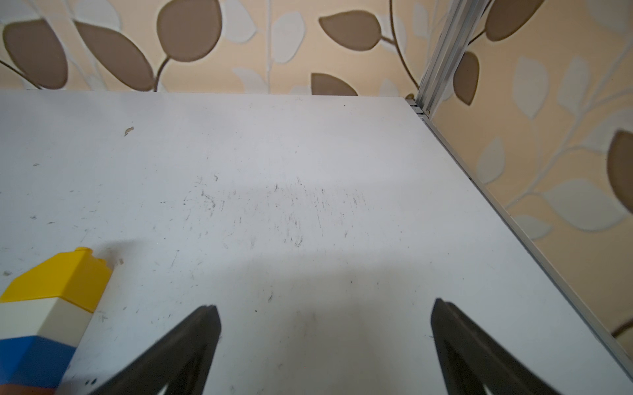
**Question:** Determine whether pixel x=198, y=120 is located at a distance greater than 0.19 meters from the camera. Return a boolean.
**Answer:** True

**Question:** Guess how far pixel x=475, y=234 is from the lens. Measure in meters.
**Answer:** 0.245

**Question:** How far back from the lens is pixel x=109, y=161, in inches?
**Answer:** 10.3

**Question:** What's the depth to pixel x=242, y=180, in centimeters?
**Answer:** 26.1

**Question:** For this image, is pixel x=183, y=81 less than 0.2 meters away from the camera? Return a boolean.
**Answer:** False

